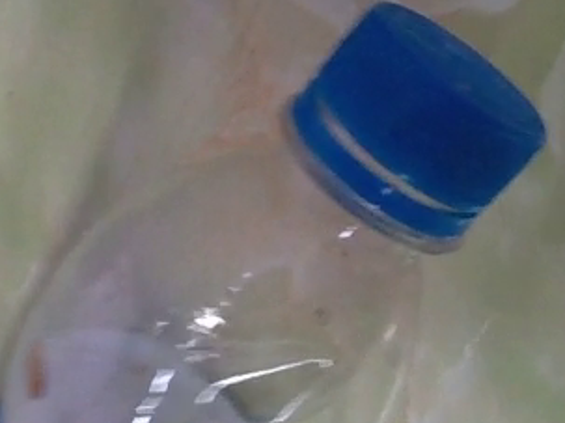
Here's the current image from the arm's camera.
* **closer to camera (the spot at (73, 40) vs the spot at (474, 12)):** spot at (474, 12)
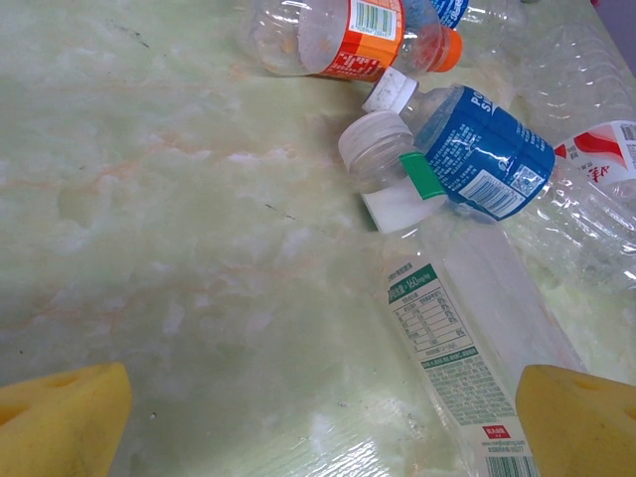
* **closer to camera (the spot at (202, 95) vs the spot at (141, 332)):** spot at (141, 332)
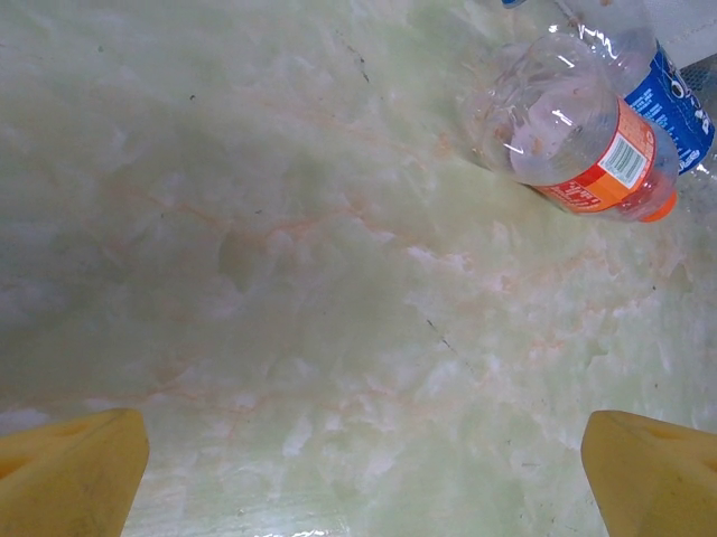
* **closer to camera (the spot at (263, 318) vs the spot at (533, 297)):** spot at (263, 318)
